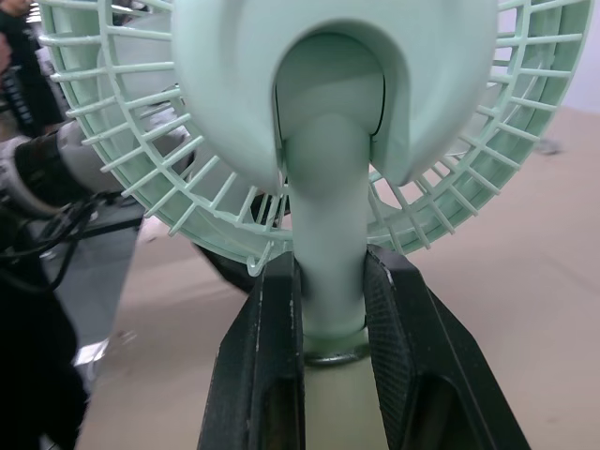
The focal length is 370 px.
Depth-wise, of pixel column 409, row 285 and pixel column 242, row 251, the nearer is pixel column 409, row 285.
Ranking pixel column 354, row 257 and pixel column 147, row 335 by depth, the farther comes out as pixel column 147, row 335.
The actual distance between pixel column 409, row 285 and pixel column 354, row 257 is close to 0.02 metres.
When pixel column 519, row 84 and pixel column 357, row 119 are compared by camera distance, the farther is pixel column 519, row 84.
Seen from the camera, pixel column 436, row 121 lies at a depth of 0.06 metres.
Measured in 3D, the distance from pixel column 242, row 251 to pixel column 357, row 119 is 0.06 metres.
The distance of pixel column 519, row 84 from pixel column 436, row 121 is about 0.07 metres.
